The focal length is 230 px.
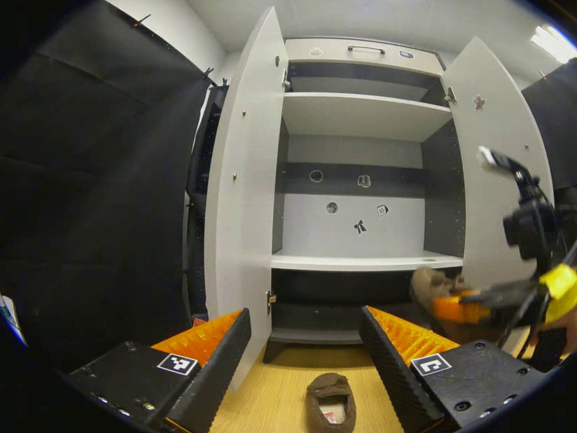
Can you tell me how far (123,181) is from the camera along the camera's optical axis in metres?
0.694

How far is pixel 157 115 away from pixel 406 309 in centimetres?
133.9

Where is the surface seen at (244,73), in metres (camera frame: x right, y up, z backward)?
(-0.069, 0.234, -0.260)

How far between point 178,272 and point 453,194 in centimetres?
117.3

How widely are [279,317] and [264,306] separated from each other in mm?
195

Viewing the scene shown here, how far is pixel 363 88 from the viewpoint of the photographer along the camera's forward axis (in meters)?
0.619

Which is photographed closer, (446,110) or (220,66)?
(446,110)

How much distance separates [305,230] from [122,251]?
2.338ft

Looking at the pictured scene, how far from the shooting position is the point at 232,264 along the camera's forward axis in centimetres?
27.9

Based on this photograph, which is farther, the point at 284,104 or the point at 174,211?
the point at 174,211

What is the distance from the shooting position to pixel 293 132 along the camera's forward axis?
719 millimetres

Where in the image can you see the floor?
(266, 406)

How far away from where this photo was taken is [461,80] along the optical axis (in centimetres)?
35.0

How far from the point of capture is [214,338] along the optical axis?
10.8cm

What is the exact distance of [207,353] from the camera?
91 mm

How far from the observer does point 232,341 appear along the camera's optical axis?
11.2cm

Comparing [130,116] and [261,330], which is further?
[130,116]

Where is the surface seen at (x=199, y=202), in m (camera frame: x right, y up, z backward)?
(-0.447, 0.080, -1.064)
